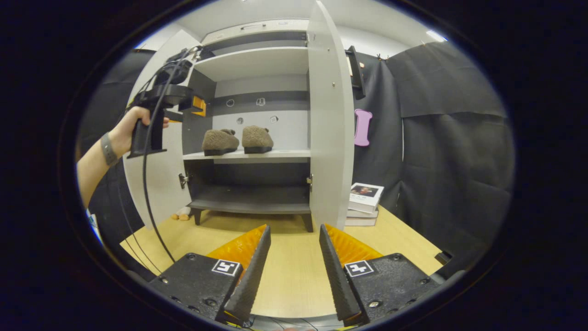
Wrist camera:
<question>Report the point-to-point distance between pixel (331, 117) and pixel (330, 90).
(A) 5.8 centimeters
(B) 2.8 centimeters</question>
<answer>A</answer>
<question>Estimate the camera's range to pixel (217, 73).
(A) 49.1 centimeters
(B) 88.2 centimeters</question>
<answer>A</answer>
<question>What's the z-distance of pixel (331, 117) from the camera?
(A) 23.1 centimeters
(B) 12.8 centimeters
(C) 42.0 centimeters
(D) 7.0 centimeters</question>
<answer>A</answer>
<question>From where this photo was taken, how far away is pixel (330, 90)?
(A) 22.0 centimeters
(B) 15.4 centimeters</question>
<answer>A</answer>
